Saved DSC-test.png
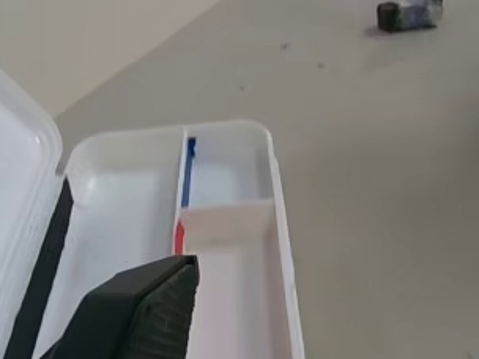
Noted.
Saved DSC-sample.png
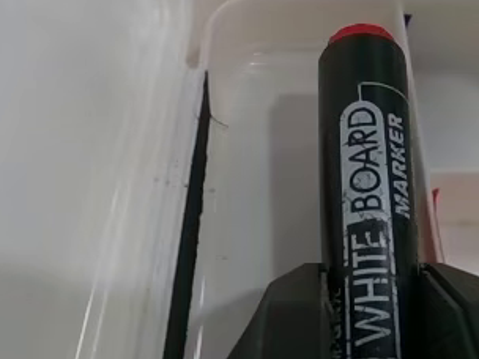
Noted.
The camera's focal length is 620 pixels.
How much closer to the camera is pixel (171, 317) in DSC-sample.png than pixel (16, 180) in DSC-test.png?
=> 12.0 cm.
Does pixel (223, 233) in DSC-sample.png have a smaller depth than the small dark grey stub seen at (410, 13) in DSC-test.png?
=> Yes.
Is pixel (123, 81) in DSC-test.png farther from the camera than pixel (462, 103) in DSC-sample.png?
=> Yes.
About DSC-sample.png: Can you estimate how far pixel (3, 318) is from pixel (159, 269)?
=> Roughly 2.9 cm.
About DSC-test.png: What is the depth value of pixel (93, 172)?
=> Roughly 27.2 cm.
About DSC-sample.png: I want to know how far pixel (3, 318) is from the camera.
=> Roughly 9.6 cm.
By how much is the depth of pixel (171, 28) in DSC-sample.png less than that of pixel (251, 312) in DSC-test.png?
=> 4.3 cm.
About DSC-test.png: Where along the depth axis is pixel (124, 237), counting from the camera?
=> Roughly 24.2 cm.
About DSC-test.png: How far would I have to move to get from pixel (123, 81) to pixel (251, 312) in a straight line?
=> Roughly 19.2 cm.
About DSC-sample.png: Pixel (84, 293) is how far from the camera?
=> Roughly 10.9 cm.
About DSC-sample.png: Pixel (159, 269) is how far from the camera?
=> Roughly 11.7 cm.
